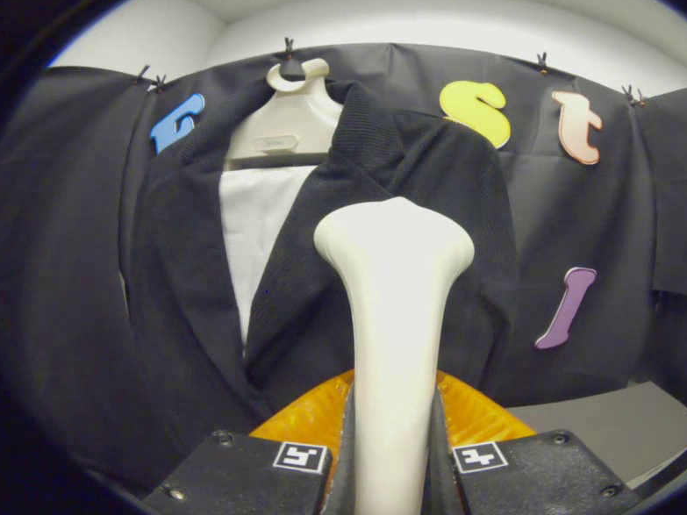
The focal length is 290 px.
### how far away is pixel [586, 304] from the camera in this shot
453 mm.

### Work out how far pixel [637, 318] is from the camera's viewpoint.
404 mm.

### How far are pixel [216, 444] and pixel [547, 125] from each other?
701 mm.

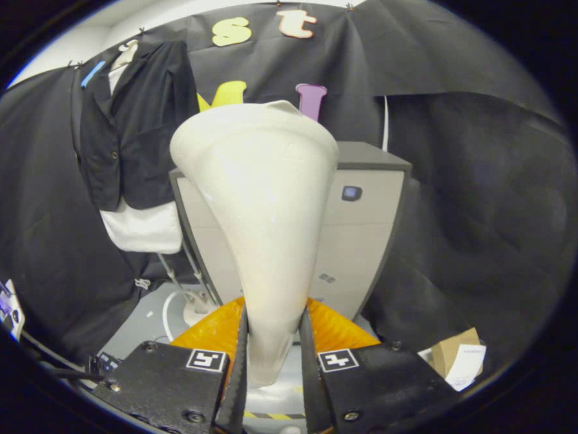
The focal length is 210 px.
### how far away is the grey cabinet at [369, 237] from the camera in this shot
469 mm.

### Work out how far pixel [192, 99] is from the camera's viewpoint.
425 mm.

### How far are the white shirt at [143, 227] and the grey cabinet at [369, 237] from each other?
580 mm.

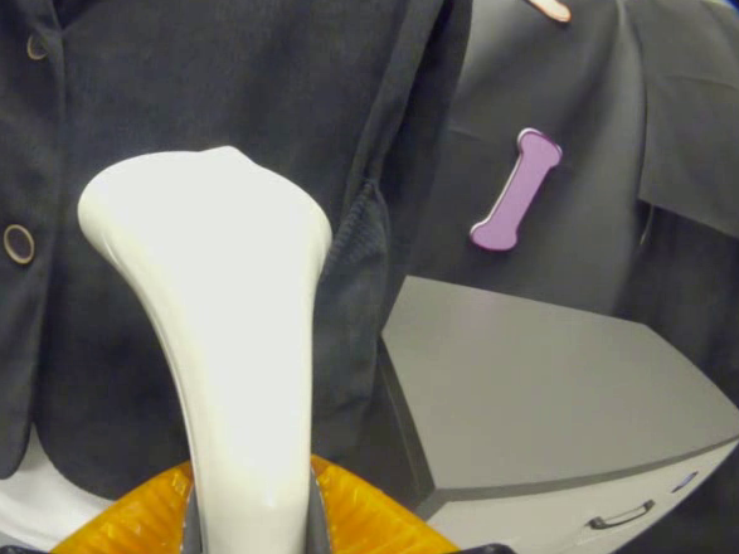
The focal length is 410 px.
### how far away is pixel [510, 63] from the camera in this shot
629 mm.

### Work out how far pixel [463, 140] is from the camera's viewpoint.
662 mm.

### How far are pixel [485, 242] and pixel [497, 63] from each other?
374 mm.

